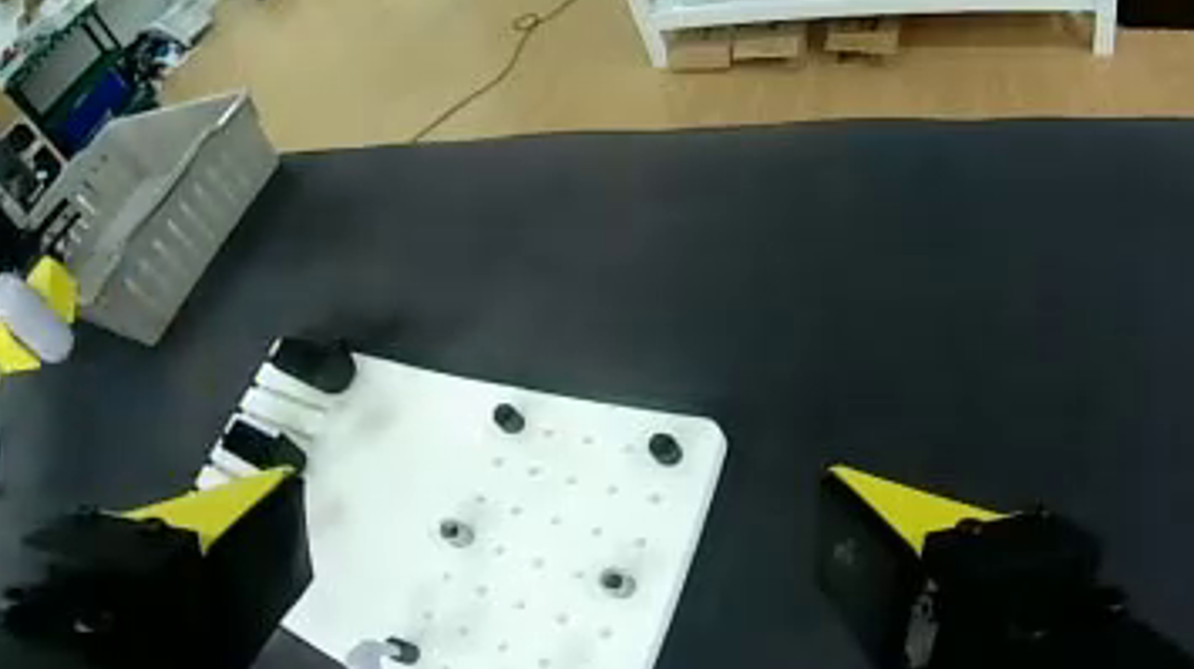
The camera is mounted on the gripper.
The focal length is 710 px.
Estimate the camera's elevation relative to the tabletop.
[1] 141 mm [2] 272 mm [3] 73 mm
2
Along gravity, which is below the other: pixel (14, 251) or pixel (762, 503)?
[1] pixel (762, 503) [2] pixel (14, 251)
1
